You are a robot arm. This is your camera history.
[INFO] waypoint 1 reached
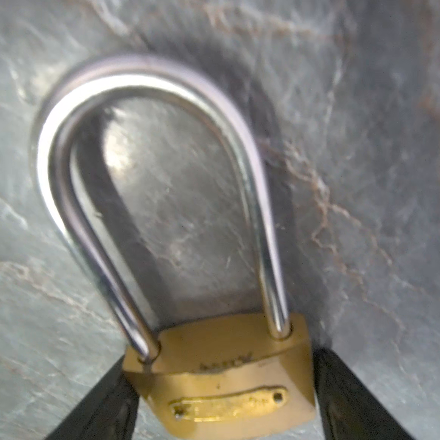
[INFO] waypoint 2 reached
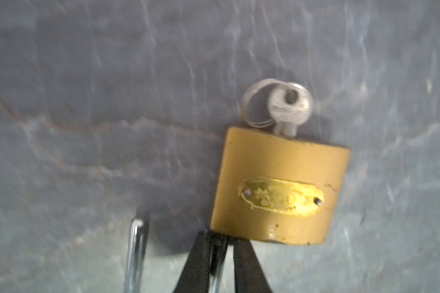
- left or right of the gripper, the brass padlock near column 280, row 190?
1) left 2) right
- 2
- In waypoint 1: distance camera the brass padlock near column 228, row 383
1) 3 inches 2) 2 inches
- 1
